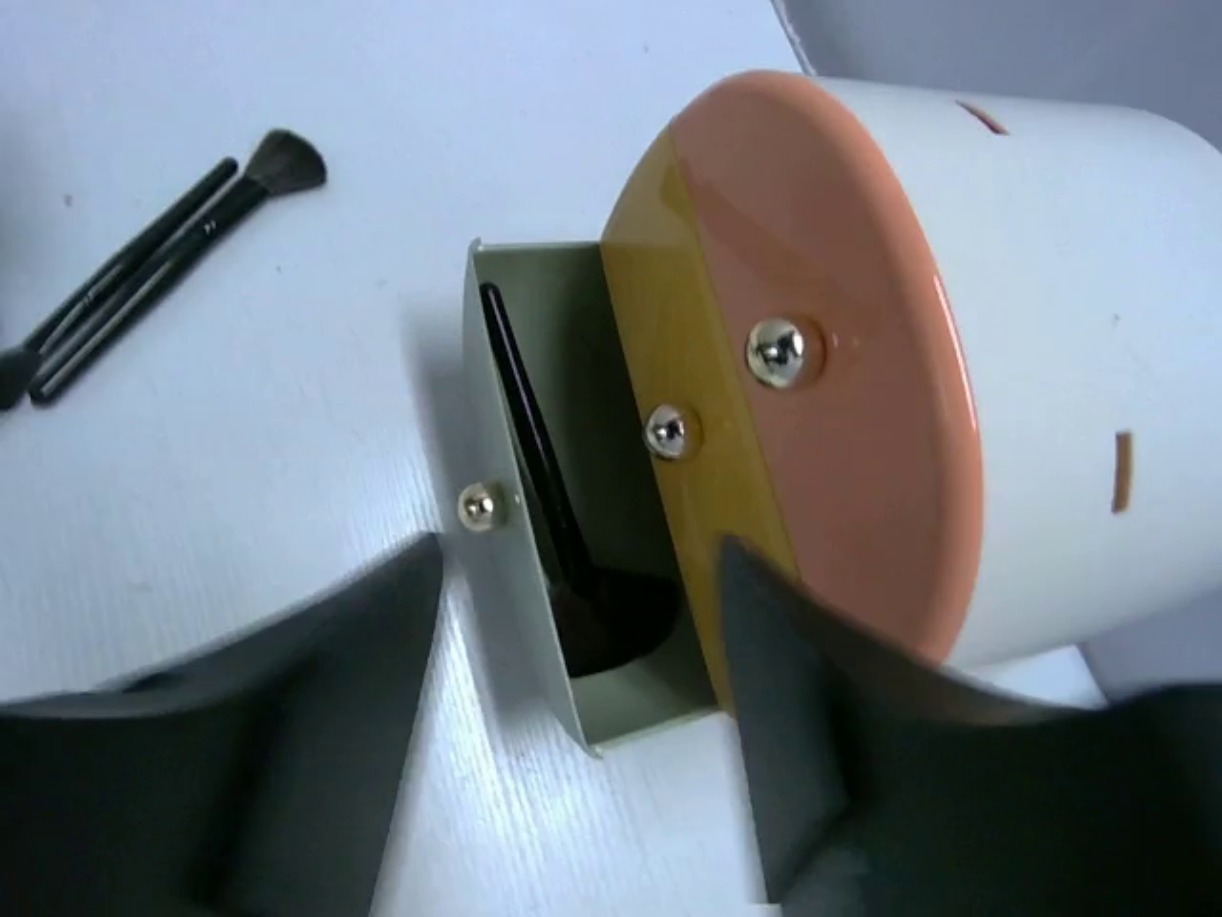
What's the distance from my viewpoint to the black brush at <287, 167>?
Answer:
39.8 centimeters
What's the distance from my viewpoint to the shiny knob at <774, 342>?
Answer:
21.5 centimeters
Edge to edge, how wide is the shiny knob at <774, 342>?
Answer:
1.7 centimeters
